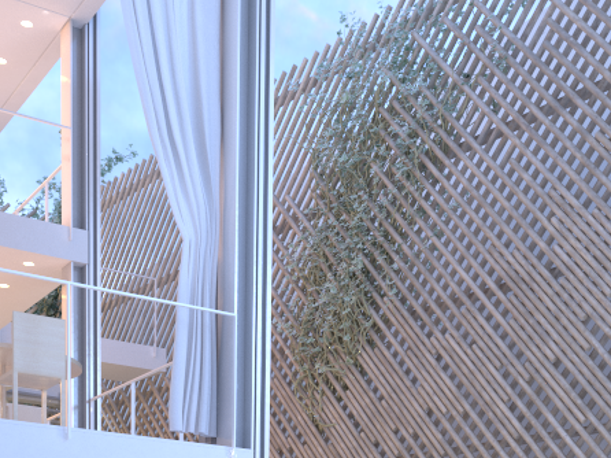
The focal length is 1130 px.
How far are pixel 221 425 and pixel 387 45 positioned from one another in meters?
3.42

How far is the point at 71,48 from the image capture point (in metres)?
6.73

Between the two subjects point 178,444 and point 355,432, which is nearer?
point 178,444

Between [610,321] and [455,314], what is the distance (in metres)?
1.05

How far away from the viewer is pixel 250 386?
4625 mm

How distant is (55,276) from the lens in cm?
665

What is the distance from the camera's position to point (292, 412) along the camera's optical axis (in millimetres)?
7300

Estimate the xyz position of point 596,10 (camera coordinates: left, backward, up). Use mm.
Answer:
(-1332, -6018, 909)

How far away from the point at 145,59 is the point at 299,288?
9.28ft

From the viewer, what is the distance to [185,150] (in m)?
4.87

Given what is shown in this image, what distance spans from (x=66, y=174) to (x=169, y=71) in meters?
1.83

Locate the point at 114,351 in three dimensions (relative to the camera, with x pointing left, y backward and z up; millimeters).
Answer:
(1366, -8549, -810)

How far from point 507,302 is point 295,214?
6.96ft

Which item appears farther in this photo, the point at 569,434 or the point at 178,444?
the point at 569,434

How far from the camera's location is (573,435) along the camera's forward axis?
5.54 meters

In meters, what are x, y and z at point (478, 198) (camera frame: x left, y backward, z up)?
(-0.88, -6.36, 0.15)

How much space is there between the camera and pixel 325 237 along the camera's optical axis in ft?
24.2

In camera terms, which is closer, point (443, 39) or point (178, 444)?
point (178, 444)

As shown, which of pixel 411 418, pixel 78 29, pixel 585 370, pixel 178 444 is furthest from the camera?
pixel 78 29

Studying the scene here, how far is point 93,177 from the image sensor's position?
21.7 ft

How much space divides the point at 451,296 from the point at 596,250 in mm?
1021

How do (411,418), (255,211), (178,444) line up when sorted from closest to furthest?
(178,444) → (255,211) → (411,418)

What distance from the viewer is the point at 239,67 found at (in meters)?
4.94
